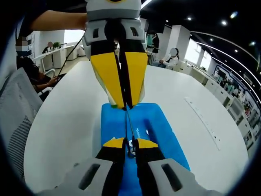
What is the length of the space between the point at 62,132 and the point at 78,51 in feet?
15.271

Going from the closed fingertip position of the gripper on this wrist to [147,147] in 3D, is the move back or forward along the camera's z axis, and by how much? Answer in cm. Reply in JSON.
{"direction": "back", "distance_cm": 4.5}

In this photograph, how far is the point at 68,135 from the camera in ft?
0.449

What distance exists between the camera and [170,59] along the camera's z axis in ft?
6.299

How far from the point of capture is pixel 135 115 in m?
0.196

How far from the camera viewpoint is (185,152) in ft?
0.491

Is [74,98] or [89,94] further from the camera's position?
[89,94]

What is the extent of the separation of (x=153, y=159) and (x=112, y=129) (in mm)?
130

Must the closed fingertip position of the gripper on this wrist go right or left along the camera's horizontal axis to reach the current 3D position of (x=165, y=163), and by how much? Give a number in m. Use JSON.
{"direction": "right", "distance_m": 0.023}

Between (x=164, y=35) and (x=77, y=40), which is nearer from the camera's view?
(x=77, y=40)

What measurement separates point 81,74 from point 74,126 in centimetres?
29.0

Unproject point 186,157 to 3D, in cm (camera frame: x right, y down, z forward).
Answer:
(13.1, 13.5, 13.8)

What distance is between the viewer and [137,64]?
0.070 meters

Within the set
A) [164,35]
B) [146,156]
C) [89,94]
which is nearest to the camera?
[146,156]

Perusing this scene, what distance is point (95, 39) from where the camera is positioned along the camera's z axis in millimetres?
68

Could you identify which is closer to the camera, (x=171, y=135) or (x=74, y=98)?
(x=171, y=135)

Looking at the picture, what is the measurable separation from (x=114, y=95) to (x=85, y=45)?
0.209ft

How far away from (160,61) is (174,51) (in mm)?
515

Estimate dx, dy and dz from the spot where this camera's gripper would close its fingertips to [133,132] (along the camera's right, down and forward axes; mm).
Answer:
(2, 10, 53)

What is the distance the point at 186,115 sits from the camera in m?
0.258

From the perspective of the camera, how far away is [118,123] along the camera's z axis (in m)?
0.191

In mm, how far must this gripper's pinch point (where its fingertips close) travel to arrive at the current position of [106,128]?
72

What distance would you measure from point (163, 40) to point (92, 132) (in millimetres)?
4761

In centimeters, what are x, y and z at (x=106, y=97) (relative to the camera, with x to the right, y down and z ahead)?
(-7.7, -0.7, 25.8)

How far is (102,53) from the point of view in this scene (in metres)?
0.065

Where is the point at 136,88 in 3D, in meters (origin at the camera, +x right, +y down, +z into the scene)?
(0.004, -0.009, 0.069)

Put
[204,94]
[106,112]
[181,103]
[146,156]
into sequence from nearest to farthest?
[146,156] → [106,112] → [181,103] → [204,94]
